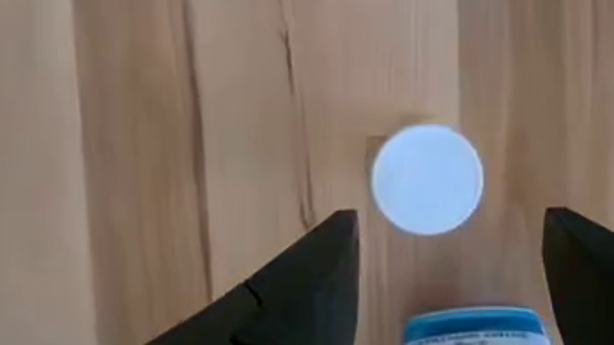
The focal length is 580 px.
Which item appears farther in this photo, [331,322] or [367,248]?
[367,248]

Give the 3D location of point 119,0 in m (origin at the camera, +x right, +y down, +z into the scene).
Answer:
(-0.062, -0.058, 0.203)

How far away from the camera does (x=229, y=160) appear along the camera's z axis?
0.676 feet

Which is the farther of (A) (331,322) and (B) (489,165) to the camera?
(B) (489,165)

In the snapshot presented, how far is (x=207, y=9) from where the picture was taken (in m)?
0.198

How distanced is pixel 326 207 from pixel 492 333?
0.069m

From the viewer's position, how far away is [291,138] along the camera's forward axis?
0.200 meters

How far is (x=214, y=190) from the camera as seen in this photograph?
0.686ft

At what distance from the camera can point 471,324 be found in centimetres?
18.1

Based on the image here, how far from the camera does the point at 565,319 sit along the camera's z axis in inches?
3.56

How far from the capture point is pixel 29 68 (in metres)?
0.214

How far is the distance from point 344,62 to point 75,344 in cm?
14.3

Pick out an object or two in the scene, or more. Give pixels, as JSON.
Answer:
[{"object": "white-capped vial", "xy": [427, 179]}]

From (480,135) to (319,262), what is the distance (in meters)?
0.121

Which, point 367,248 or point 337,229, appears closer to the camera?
point 337,229

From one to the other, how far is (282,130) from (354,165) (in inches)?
1.09

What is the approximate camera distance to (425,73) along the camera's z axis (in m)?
0.187

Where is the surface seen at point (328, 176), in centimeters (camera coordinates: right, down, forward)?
(0.8, 0.1, 20.0)
